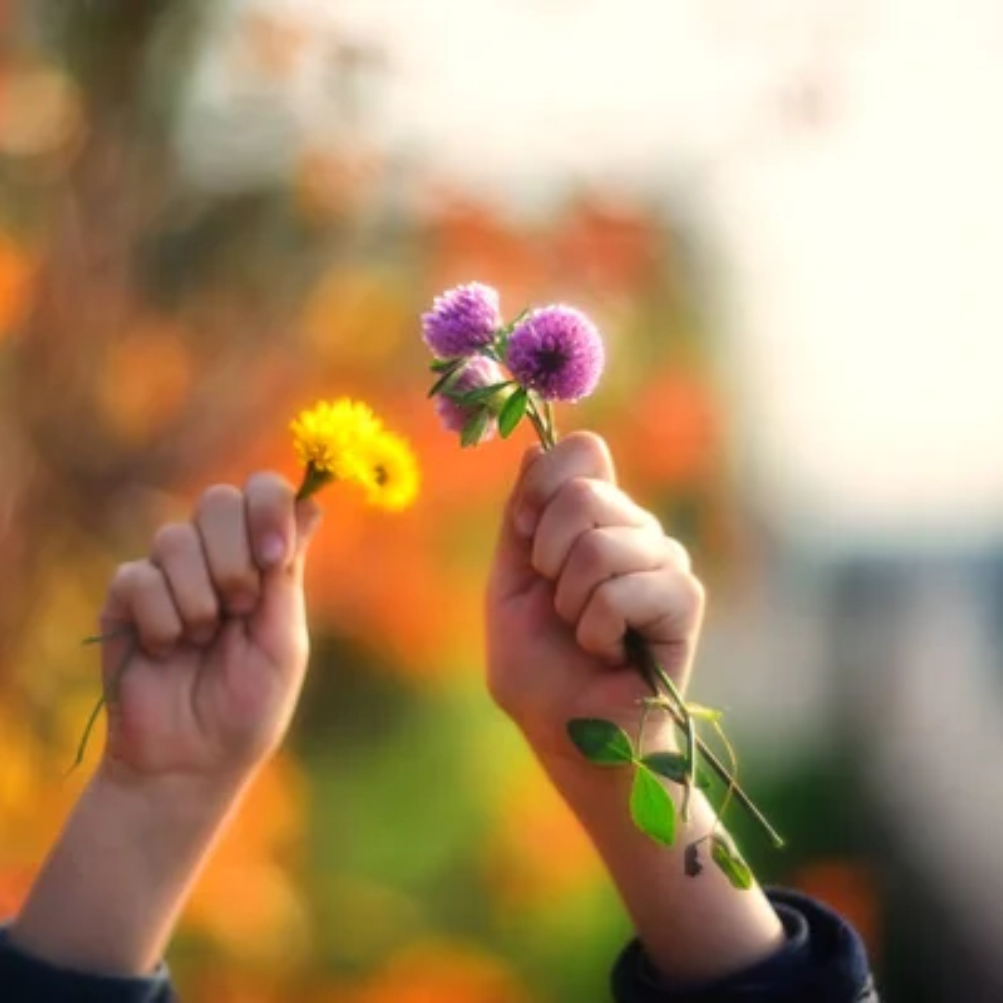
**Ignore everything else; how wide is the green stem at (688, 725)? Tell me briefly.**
The green stem at (688, 725): about 0.2 centimetres.

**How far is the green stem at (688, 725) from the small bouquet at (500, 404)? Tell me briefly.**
About 11.5 centimetres apart.

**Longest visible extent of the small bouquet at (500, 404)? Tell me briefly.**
Best guess, 20.7 centimetres.

